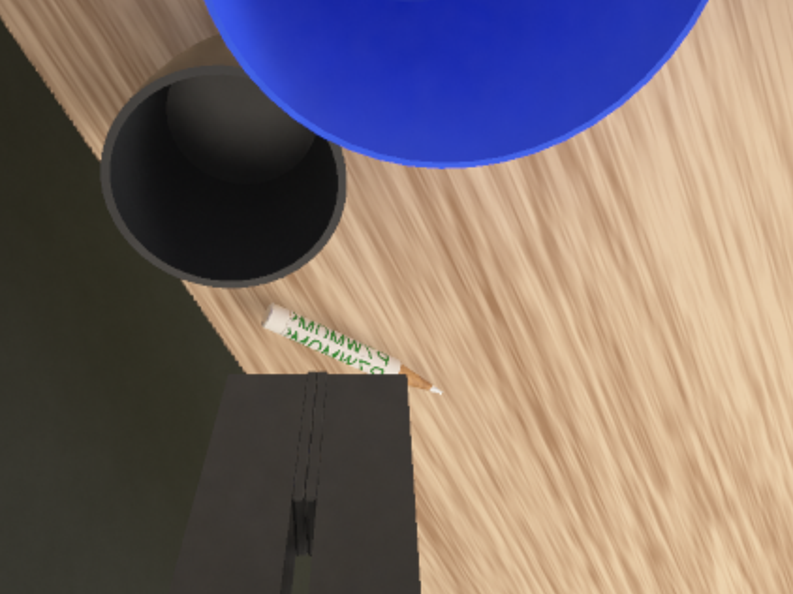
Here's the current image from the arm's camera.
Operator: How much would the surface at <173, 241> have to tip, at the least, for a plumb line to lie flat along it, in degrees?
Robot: 4
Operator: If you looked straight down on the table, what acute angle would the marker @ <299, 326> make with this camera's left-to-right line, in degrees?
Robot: 31
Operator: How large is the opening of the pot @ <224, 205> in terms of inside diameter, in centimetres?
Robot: 10.4
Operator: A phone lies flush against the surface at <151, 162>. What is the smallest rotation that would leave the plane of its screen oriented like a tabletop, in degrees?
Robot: 83
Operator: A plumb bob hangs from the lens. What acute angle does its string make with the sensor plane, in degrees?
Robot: 57
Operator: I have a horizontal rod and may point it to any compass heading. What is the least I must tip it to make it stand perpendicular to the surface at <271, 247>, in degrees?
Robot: 5
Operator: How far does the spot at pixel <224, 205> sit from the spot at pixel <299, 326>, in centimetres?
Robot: 10.2
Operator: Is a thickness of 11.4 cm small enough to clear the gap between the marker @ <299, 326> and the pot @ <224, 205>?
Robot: No
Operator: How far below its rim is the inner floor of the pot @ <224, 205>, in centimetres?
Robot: 9.1
